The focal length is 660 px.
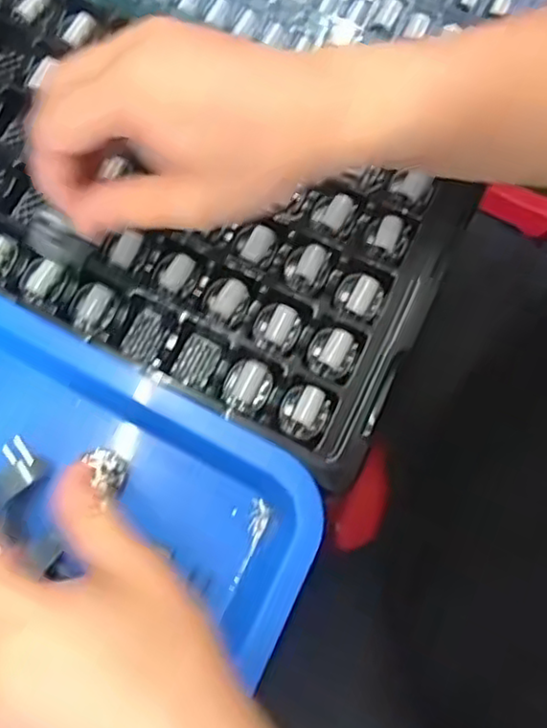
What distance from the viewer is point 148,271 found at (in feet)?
1.214

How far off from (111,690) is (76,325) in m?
0.193

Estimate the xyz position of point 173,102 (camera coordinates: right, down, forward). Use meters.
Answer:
(-0.038, -0.100, 0.240)

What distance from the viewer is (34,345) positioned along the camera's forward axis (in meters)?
0.345

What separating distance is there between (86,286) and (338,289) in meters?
0.146

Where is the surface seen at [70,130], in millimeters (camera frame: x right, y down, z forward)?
(-81, -93, 248)

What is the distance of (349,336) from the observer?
37.5 centimetres

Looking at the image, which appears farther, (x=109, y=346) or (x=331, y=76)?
(x=109, y=346)

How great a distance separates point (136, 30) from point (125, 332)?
0.167 meters

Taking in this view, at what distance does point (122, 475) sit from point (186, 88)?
0.208m

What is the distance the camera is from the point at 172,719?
0.240 meters

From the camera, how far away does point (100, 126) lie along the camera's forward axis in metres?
0.245

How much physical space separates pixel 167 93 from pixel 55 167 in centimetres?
5.9

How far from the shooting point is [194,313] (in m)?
0.368

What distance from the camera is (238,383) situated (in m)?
0.371

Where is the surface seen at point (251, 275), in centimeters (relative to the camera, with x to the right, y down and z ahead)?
(-1.3, -5.1, 37.0)

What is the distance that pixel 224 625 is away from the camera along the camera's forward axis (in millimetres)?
360

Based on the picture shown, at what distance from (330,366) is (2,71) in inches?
10.99

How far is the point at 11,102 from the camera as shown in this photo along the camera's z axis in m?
0.367
